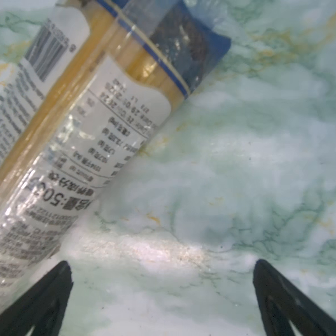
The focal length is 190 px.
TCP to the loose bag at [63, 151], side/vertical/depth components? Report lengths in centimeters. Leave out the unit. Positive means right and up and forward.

(-4.0, 5.6, 1.3)

